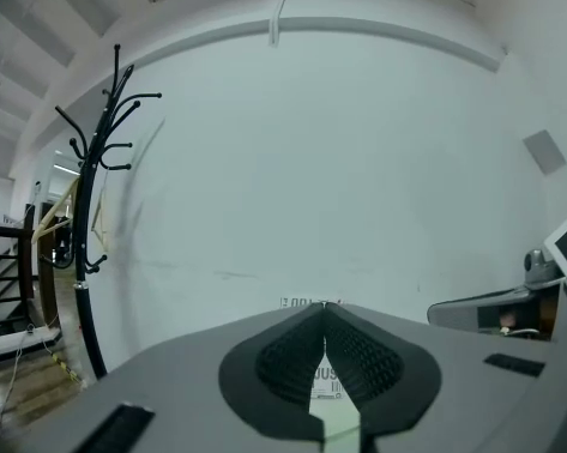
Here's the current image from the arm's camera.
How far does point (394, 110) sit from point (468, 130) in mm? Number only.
331

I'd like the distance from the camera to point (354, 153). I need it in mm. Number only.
511

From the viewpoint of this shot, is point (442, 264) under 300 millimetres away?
no

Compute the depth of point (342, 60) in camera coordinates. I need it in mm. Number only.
541

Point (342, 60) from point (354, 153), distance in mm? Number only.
451

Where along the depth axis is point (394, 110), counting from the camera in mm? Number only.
489

